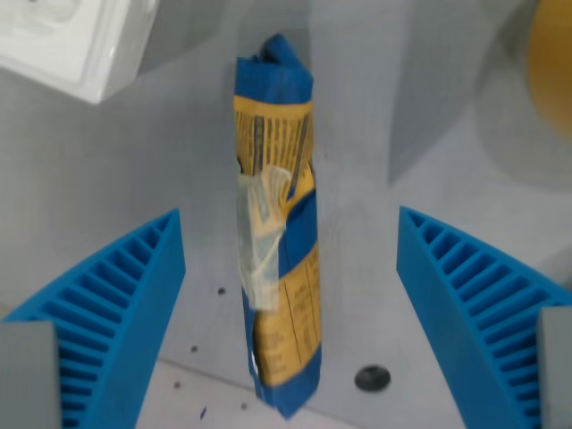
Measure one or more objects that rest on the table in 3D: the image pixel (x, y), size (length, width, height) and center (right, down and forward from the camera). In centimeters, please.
1. blue and yellow wrapper: [273, 103]; [14.9, 3.0, 3.7]; [-0.1, 1.0, 21.5] cm

